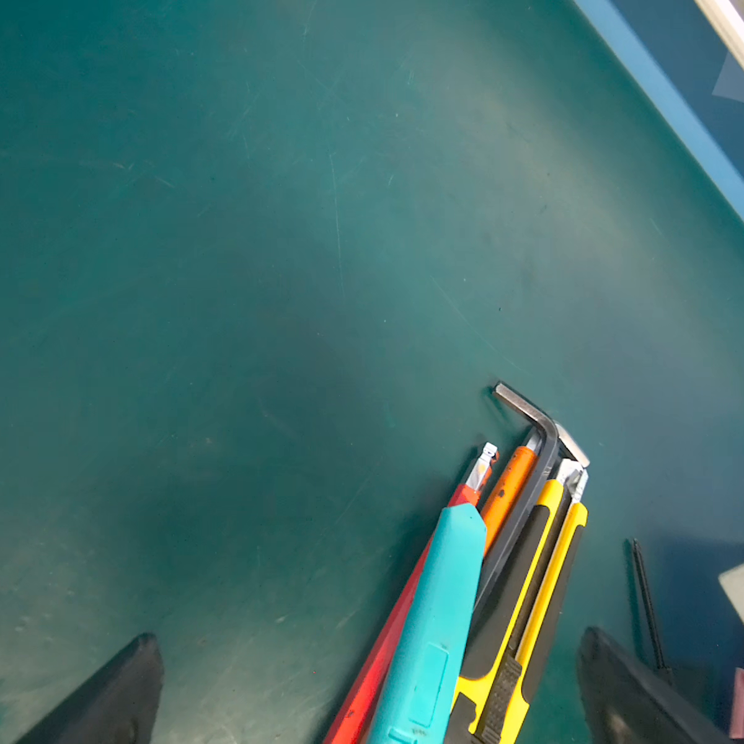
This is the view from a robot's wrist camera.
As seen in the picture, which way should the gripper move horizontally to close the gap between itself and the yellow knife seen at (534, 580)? right
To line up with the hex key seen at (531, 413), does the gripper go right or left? right
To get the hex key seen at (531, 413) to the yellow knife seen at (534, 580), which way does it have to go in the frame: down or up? down
